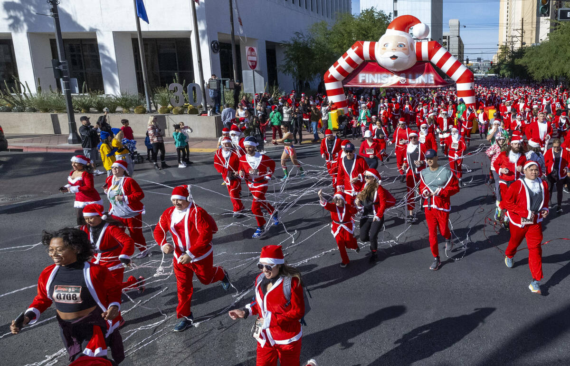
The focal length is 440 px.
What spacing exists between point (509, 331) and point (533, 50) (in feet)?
167

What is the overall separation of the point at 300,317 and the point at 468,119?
1484 cm

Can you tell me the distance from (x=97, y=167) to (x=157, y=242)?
35.0 ft

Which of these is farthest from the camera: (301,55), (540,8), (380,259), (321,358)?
(301,55)

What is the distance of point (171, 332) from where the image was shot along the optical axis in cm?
511

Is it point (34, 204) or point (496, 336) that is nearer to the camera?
point (496, 336)

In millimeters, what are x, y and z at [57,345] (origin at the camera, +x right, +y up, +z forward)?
(-2518, -1796, 4918)

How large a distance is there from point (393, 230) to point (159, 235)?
4401mm

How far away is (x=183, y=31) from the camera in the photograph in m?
28.9

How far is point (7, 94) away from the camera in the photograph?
2894 centimetres

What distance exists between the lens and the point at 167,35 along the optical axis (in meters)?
30.5

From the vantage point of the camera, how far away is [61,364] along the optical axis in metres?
4.61

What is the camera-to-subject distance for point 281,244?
757 cm

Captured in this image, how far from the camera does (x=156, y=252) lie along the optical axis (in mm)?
7508

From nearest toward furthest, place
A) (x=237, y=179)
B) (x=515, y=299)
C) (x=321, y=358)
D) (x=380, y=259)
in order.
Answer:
1. (x=321, y=358)
2. (x=515, y=299)
3. (x=380, y=259)
4. (x=237, y=179)

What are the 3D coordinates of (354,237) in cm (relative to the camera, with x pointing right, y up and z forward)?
(104, -81, 668)

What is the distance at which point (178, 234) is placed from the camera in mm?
5227

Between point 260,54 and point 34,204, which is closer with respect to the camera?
point 34,204

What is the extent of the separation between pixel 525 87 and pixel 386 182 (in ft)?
118

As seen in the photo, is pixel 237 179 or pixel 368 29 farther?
pixel 368 29

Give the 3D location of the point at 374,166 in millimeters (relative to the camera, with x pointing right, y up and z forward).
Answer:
(1626, 293, 8078)

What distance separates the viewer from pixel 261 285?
389 centimetres

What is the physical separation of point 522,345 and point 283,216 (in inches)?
210
